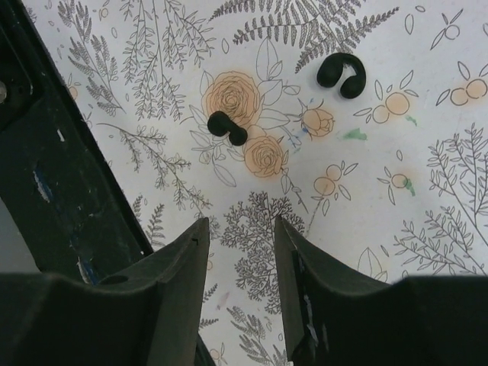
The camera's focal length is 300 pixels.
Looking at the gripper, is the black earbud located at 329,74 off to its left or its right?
right
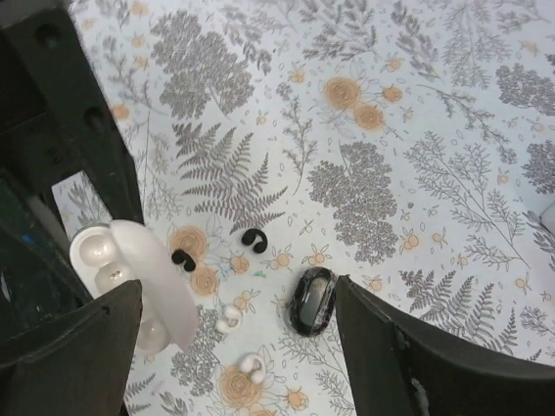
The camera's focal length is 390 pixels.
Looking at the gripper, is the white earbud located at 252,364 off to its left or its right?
right
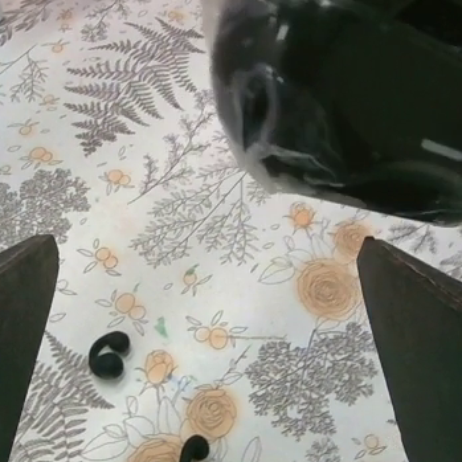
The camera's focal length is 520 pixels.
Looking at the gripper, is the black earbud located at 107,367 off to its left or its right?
left
